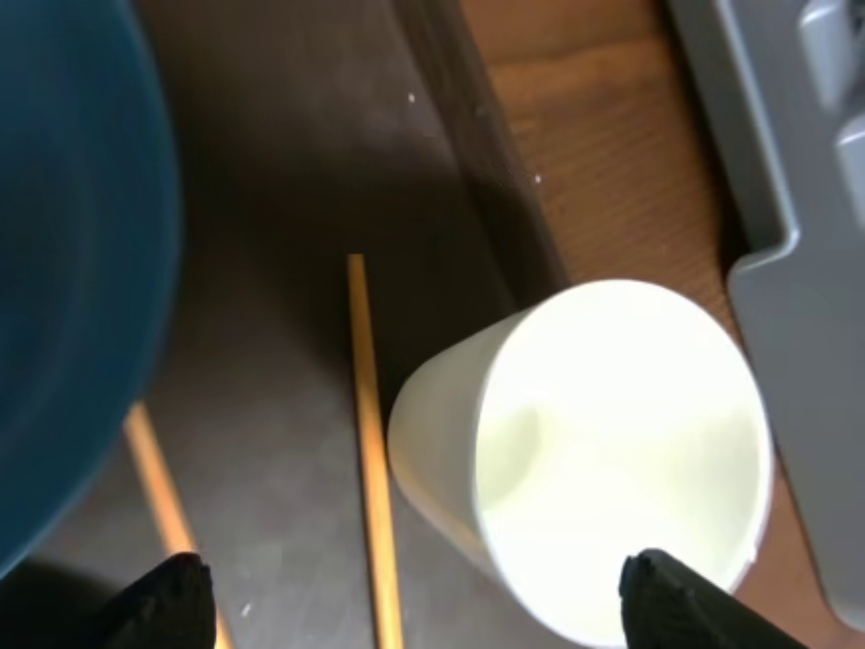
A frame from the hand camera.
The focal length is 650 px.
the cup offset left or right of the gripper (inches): right 1.9
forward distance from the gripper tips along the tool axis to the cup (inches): 3.5
